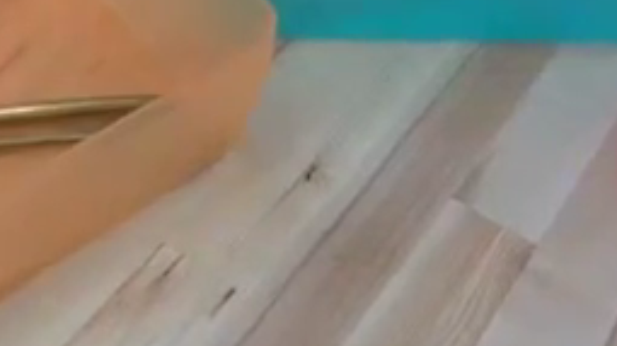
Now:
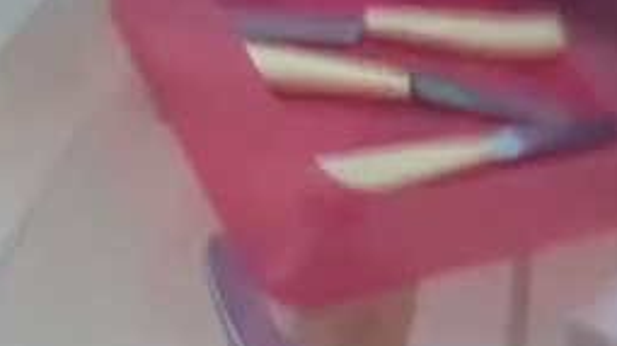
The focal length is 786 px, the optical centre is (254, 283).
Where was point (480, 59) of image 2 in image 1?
out of view
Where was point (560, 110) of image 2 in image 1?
out of view
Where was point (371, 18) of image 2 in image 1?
out of view
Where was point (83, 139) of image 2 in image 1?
out of view
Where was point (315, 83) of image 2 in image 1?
out of view
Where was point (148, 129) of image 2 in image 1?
out of view
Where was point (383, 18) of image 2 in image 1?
out of view
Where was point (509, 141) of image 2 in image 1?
out of view
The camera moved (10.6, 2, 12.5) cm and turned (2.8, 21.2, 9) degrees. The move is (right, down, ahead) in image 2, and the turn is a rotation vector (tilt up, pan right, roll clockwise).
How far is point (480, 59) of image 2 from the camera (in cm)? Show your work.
Match in image 1: out of view, so can't triangulate
Estimated depth ≈ 37.3 cm
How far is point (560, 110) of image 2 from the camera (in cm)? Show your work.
Match in image 1: out of view, so can't triangulate
Estimated depth ≈ 36.3 cm
